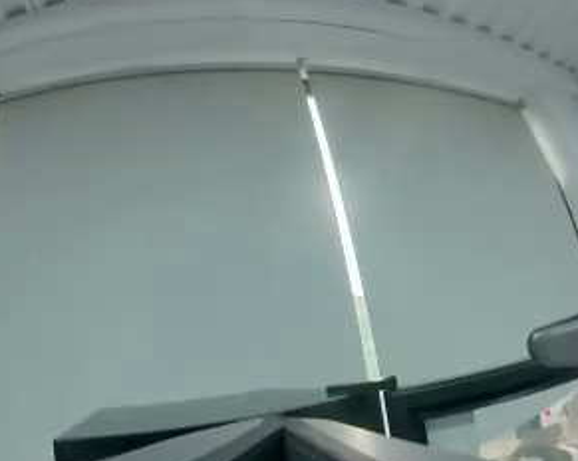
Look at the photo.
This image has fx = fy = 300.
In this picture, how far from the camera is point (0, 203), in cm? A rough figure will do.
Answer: 109 cm
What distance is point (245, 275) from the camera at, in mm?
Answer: 1135 mm
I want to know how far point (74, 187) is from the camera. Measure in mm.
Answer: 1182 mm
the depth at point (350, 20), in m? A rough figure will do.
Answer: 1.60 m
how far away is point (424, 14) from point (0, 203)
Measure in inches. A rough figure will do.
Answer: 107 in
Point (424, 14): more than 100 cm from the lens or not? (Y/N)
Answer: Y
